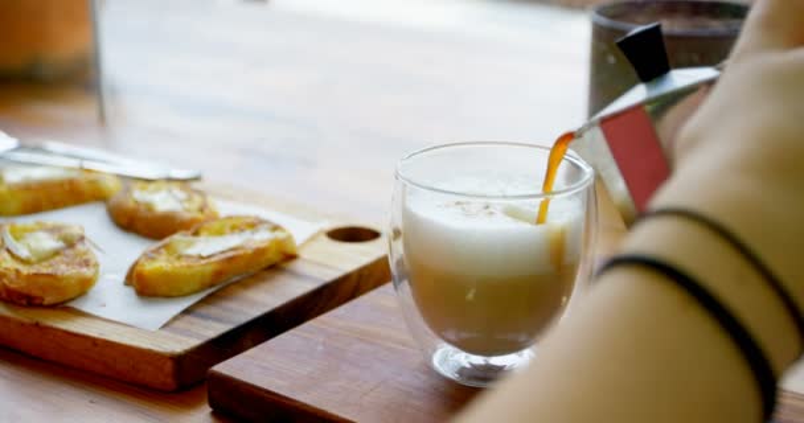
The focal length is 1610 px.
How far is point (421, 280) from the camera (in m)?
0.673
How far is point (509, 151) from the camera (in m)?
0.718
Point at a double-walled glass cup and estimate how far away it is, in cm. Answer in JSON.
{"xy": [488, 251], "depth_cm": 64.5}
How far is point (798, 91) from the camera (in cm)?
49.2
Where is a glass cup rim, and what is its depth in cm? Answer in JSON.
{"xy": [519, 197], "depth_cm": 64.5}
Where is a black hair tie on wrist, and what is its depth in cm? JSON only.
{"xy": [742, 250], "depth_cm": 46.0}
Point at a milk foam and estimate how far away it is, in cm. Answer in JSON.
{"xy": [491, 230], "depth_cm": 64.3}
